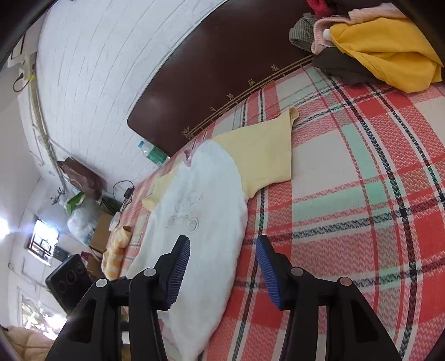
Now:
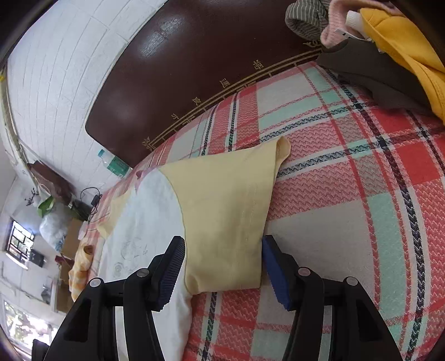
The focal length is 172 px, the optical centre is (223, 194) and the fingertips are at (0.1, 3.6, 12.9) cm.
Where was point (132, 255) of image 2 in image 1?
[187, 205]
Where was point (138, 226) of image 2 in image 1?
[193, 182]
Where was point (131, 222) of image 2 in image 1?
[184, 184]
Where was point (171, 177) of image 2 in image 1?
[223, 142]
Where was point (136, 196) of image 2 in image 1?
[188, 164]
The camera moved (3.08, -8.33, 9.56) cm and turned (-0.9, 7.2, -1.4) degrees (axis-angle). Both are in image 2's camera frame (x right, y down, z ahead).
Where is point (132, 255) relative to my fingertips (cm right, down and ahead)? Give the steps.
In image 1: (187, 205)
Lens distortion: too large to triangulate
Depth by eye: about 23.5 cm
Right of the camera: about -14.4 cm
Down from the camera: about 9.8 cm
From the fingertips = (right, down, depth) - fingertips = (-14.4, 9.8, 23.5) - (0.1, 3.6, 12.9) = (-14.5, 6.2, 10.6) cm
Between the fingers? no
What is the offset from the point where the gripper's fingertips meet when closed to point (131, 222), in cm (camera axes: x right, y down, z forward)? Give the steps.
In image 1: (184, 184)
Lens distortion: too large to triangulate
Depth by eye: about 28.5 cm
Right of the camera: about -17.0 cm
Down from the camera: about 5.3 cm
From the fingertips = (right, down, depth) - fingertips = (-17.0, 5.3, 28.5) - (0.1, 3.6, 12.9) = (-17.1, 1.7, 15.6) cm
Between the fingers? no
